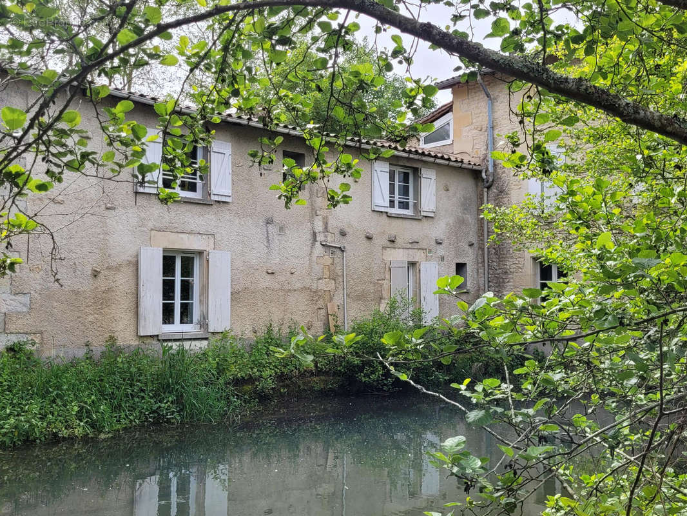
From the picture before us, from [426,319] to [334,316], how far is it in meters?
2.02

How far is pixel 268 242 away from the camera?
10.2 meters

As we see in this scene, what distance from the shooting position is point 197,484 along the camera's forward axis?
590 cm

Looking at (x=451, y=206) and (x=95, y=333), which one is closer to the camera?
(x=95, y=333)

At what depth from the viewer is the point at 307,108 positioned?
10.3 feet

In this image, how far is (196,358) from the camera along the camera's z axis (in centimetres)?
871

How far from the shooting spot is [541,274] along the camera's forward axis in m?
12.5

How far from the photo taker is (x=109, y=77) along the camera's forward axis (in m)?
2.36

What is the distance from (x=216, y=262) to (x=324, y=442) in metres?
3.34

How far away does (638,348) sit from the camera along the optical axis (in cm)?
229

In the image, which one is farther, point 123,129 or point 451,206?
point 451,206

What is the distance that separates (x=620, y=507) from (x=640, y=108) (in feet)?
5.06

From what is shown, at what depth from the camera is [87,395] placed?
7336 mm

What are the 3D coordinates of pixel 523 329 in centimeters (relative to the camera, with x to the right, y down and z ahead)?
(74, 29, 256)

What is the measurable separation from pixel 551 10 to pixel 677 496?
2.09 metres

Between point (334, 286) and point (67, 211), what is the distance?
458cm

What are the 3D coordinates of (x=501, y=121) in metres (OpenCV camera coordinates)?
(3.29, -2.84, 12.94)

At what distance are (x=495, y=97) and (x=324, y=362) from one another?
7.09 metres

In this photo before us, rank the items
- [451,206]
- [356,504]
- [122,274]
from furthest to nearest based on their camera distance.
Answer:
[451,206] > [122,274] > [356,504]

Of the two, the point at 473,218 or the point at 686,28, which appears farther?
the point at 473,218

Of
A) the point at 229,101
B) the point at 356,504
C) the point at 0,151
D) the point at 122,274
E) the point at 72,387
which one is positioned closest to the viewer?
the point at 0,151

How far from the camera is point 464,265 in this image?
13008mm

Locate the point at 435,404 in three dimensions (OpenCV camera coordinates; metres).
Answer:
(1.50, 2.36, 10.03)
